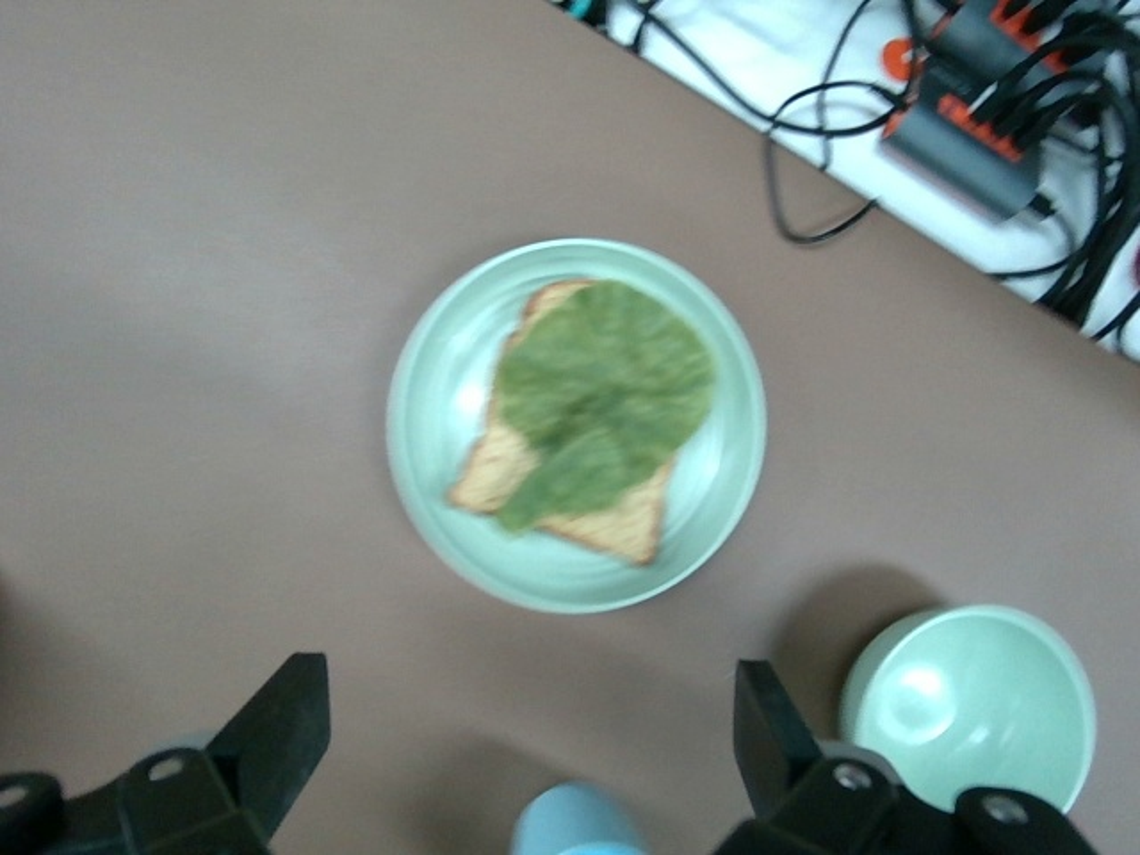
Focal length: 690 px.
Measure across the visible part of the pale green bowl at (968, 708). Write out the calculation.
True size: about 13.4 cm
Edges: (839, 708), (1094, 708)
Size in pixels = 1094 - 839 = 255 px
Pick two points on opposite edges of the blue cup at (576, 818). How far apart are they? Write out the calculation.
True size: about 6.1 cm
Edges: (519, 818), (629, 818)
Size in pixels = 629 - 519 = 110 px
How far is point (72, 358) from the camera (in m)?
0.363
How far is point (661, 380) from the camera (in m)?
0.372
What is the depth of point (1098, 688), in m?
0.434
